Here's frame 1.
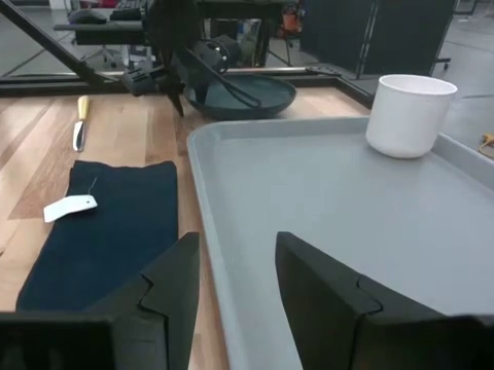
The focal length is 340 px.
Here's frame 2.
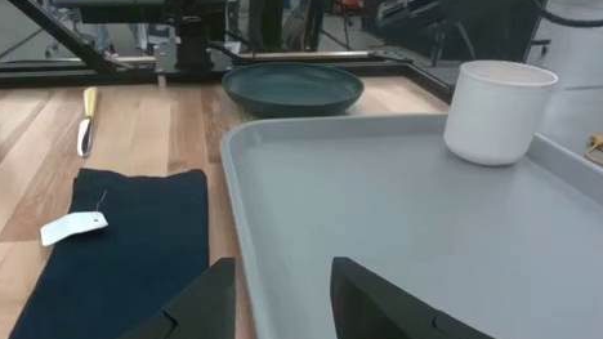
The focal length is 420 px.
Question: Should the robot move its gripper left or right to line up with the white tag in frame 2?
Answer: left

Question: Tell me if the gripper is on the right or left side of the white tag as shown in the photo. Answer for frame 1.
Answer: right

